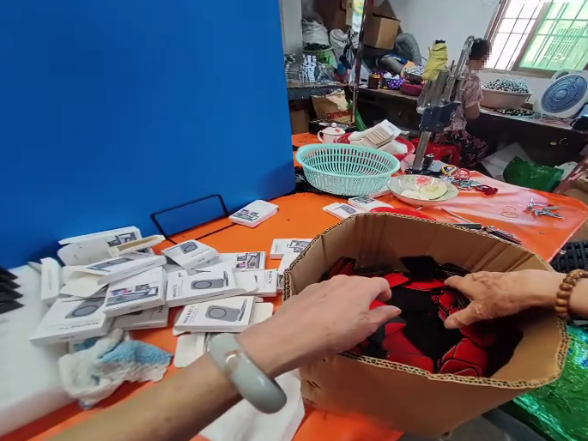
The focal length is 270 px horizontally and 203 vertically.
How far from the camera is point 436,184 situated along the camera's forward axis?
2.518 feet

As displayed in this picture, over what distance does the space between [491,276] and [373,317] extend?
14.4cm

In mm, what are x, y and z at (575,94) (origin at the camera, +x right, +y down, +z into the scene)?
(2003, -1221, 1689)

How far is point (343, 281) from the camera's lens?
0.21 metres

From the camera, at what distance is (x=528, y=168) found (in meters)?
1.41

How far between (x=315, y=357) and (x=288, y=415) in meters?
0.24

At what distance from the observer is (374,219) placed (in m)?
0.36

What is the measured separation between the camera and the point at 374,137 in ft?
3.15

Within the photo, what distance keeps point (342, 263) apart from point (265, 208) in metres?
0.40

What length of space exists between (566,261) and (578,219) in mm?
334

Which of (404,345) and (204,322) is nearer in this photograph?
(404,345)

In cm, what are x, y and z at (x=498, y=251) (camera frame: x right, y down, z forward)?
(26.3, 5.1, 29.9)

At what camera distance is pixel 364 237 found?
0.40 metres

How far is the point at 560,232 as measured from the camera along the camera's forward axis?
603mm

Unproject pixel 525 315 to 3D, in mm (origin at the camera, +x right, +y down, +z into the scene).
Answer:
(236, 128, 222)

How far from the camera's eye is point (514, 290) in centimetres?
19.0

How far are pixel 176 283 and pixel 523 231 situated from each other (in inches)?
31.74

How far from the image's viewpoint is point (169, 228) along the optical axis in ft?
2.22

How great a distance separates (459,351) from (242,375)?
23.5cm
